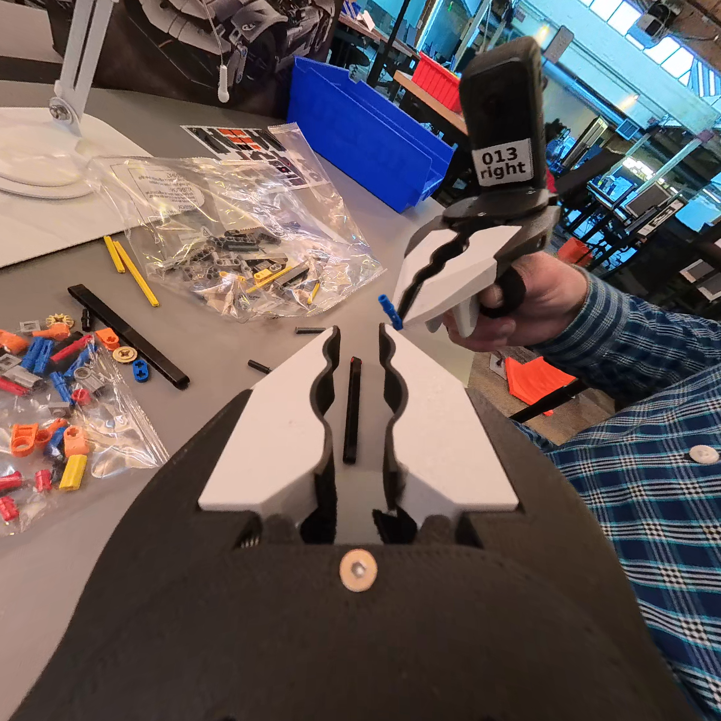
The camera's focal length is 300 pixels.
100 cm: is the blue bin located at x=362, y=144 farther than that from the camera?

No

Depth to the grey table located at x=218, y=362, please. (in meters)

0.229 m

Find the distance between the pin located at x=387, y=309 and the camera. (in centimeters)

15.5 cm

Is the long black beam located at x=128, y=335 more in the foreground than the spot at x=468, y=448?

No

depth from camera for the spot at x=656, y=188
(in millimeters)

3296 mm

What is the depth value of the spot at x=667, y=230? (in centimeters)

206.1 cm

